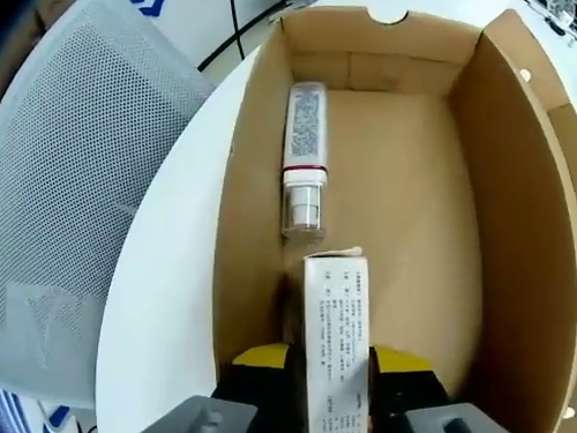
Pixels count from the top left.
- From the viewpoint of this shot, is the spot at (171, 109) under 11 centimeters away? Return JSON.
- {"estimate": false}
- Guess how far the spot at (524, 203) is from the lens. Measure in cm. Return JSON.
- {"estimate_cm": 9.5}
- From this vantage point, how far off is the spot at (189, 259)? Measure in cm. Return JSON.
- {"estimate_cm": 17.8}
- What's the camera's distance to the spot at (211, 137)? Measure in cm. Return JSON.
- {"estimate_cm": 20.8}
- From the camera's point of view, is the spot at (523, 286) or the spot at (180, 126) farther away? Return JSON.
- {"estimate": "spot at (180, 126)"}
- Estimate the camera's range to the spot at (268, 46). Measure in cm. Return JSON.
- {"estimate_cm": 11.9}
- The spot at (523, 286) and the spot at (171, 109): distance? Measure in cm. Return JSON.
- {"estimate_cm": 33.8}
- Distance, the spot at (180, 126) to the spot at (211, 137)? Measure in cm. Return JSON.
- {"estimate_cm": 6.6}
